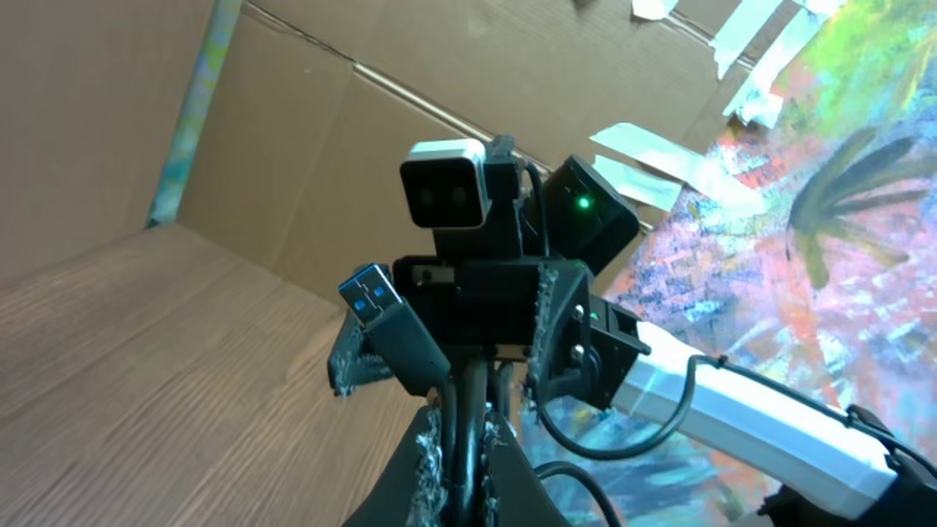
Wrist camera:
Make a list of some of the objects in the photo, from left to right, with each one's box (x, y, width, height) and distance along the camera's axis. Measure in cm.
brown cardboard panel: [0, 0, 212, 281], 61.5 cm
brown cardboard panel: [179, 16, 172, 252], 84.6 cm
brown cardboard panel: [274, 76, 187, 226], 90.6 cm
brown cardboard panel: [357, 0, 363, 165], 78.7 cm
white tape strip: [590, 123, 176, 92], 83.1 cm
white tape strip: [710, 0, 72, 79], 74.7 cm
white tape strip: [723, 9, 106, 117], 77.5 cm

